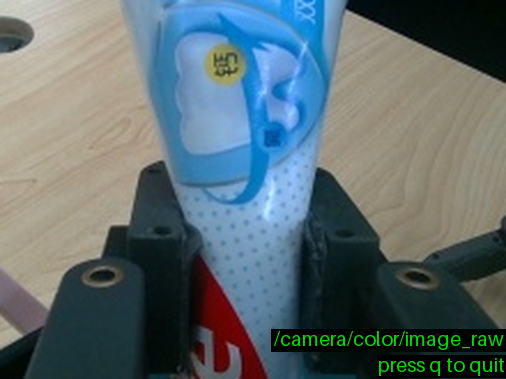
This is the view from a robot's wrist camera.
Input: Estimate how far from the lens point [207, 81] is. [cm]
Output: 8.0 cm from the camera.
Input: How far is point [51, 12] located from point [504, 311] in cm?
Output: Straight line: 36.2 cm.
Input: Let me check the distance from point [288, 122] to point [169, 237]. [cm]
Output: I'd say 2.7 cm.
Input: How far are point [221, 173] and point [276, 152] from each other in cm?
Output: Roughly 1.0 cm.
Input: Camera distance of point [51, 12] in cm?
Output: It's 37.4 cm away.
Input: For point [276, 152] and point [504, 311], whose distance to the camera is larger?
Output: That's point [504, 311].
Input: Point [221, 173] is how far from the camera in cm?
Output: Depth: 8.3 cm.
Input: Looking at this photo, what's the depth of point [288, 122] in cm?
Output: It's about 8.3 cm away.
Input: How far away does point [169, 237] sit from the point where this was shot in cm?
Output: Depth: 7.7 cm.
